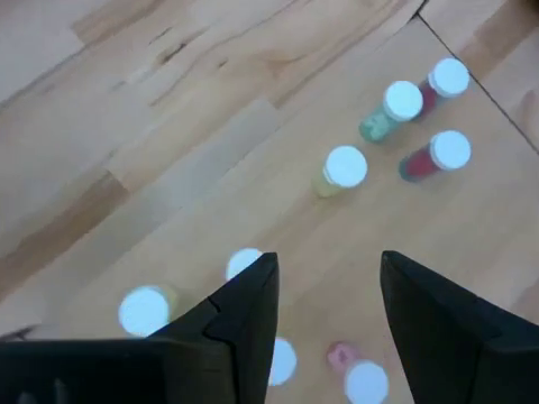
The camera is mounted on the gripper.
1. With scissors working down from the picture's top, which of the white cap at (403, 95) or the white-capped yellow bottle at (344, 172) do they reach first?
the white cap
2. If the white cap at (403, 95) were pushed to the right in the image, would it end up nearer the photo's centre?
no
